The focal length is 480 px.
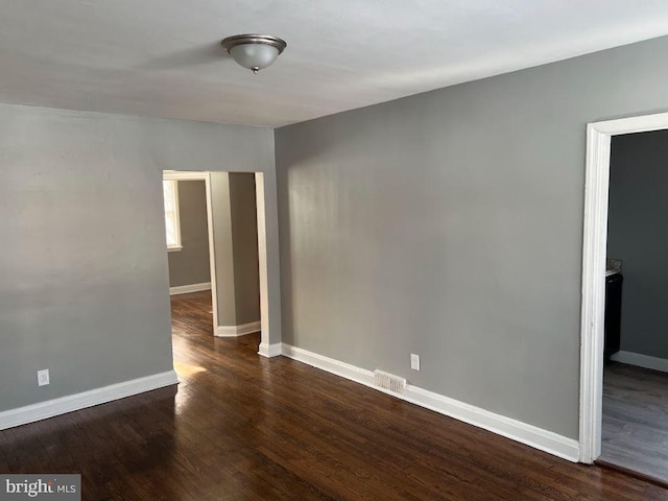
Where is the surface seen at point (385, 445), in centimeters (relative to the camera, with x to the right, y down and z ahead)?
(35, 130, 321)

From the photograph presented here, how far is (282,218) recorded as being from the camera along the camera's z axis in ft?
16.5

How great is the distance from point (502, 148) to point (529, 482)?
2.03 metres

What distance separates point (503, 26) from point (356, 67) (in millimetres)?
877

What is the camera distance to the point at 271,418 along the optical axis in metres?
3.66

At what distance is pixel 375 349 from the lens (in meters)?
4.18

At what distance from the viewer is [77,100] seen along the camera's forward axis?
11.4 feet

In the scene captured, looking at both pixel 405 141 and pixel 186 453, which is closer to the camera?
pixel 186 453

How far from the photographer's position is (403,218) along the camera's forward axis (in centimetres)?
381

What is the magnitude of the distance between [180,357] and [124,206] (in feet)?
6.11

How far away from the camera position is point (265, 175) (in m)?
4.97

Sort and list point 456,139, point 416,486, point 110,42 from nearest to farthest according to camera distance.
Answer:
point 110,42, point 416,486, point 456,139

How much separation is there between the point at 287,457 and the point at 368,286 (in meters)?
1.61

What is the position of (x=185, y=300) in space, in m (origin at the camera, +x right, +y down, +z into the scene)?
(-2.58, 0.86, 8.34)

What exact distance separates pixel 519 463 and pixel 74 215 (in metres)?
3.69

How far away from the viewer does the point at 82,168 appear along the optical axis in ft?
12.7

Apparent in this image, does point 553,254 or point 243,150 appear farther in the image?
point 243,150

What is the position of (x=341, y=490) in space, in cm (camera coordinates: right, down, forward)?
(4, 136, 273)

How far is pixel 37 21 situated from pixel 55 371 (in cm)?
282

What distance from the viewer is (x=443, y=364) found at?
364 cm

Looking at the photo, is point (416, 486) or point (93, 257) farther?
point (93, 257)

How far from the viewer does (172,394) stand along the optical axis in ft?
13.7

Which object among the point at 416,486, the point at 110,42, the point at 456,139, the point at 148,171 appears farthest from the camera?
the point at 148,171
